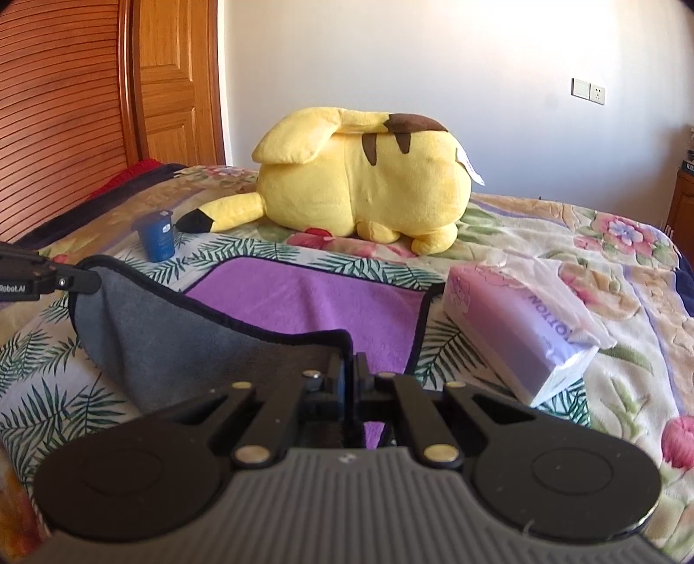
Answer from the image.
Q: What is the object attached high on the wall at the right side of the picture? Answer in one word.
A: Socket
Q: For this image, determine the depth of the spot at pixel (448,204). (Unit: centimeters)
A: 46.0
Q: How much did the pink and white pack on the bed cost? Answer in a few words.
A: Can't tell from the photo
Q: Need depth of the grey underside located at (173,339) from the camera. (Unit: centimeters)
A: 18.1
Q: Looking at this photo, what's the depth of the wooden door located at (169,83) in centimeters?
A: 118.3
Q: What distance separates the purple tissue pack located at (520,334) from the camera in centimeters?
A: 23.1
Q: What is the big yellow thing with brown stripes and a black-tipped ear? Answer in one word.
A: Plushie
